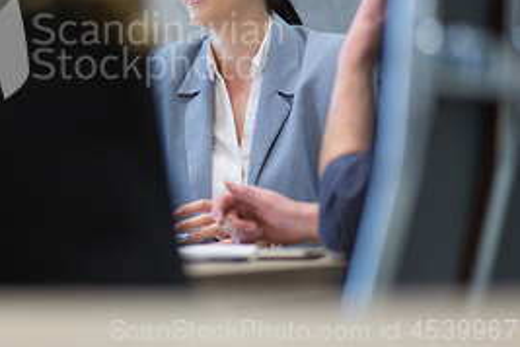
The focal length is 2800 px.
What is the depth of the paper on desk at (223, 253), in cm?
383.6
